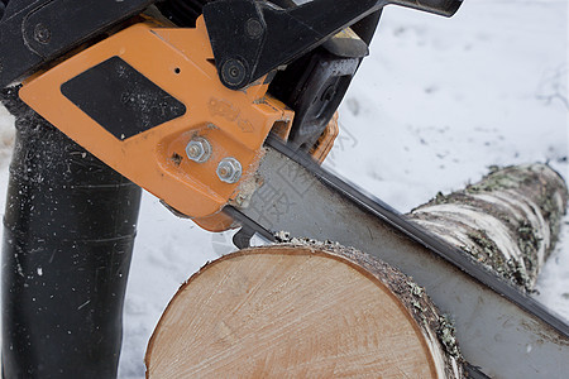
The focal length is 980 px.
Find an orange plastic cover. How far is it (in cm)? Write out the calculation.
Position in the image: (172, 137)
Opposite edges: (36, 76), (261, 152)
Apparent size = √((261 − 36)² + (152 − 76)²) = 237 px
Actual size ≈ 17.5 cm
Distance from the camera = focal length × actual size ÷ apparent size = 980 × 17.5 ÷ 237 = 72.4 cm
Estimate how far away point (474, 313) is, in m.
0.702
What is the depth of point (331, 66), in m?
0.764
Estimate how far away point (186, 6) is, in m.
0.767
